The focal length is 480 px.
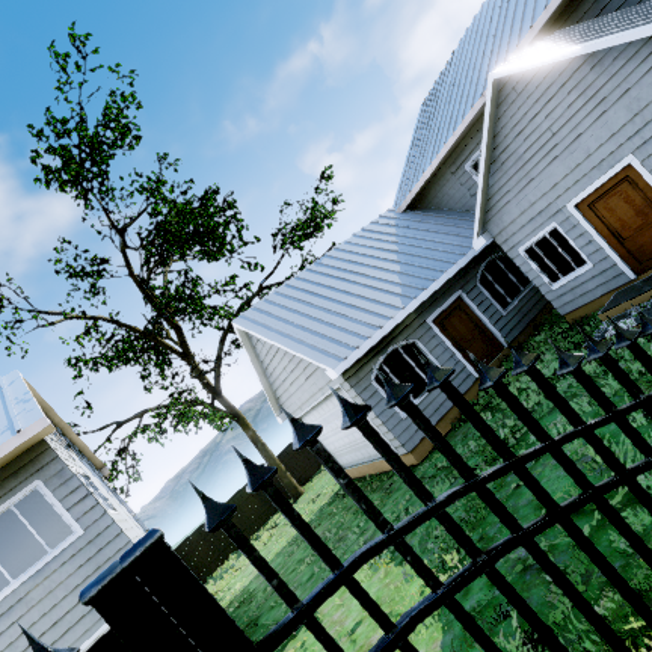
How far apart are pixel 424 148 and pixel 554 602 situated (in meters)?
16.0

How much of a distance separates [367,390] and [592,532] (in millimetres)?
7497

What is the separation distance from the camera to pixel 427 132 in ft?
59.7

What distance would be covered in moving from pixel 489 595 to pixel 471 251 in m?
11.0

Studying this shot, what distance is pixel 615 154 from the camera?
964cm

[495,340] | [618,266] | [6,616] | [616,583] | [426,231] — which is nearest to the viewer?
[616,583]

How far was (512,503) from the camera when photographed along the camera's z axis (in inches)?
280

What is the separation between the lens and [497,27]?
14.7 m

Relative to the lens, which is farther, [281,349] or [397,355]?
[281,349]

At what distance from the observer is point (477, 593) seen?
5809mm

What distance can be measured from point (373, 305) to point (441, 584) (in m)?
12.3

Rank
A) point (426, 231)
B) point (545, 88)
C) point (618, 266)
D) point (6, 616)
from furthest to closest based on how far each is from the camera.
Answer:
point (426, 231), point (618, 266), point (545, 88), point (6, 616)

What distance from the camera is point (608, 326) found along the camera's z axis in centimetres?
1010

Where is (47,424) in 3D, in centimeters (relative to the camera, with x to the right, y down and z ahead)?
(-537, 194, 943)

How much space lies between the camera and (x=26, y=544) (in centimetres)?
916

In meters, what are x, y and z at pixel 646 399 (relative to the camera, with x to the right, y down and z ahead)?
(1.55, 0.36, 2.26)

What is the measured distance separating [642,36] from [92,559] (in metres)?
13.6

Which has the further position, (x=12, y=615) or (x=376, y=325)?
(x=376, y=325)

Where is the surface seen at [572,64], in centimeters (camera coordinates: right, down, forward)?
(472, -495, 937)

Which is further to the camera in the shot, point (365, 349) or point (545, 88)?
point (365, 349)

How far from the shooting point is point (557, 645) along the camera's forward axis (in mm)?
1712

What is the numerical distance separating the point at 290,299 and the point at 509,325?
22.6ft

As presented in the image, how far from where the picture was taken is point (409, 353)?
13457 millimetres
